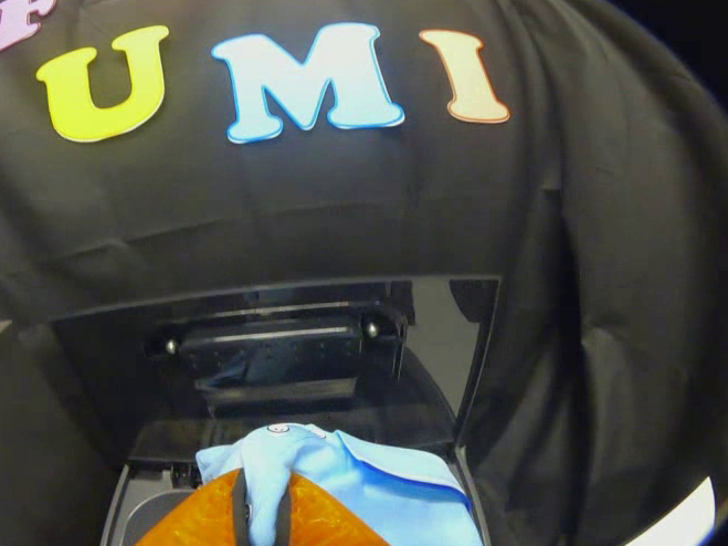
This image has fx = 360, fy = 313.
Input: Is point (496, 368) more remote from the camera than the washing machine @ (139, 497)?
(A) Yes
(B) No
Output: A
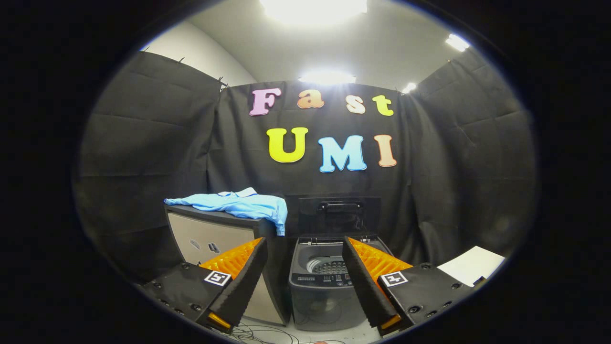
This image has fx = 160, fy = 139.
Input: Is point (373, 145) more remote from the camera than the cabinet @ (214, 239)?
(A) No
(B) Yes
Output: B
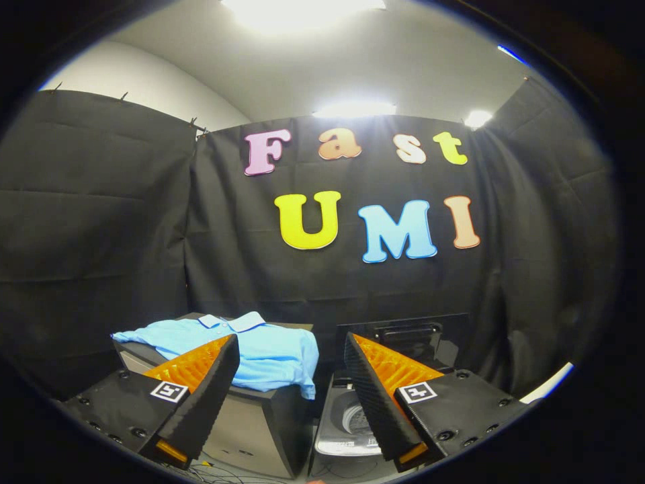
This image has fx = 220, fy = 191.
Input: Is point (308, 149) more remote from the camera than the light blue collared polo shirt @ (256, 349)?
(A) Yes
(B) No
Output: A
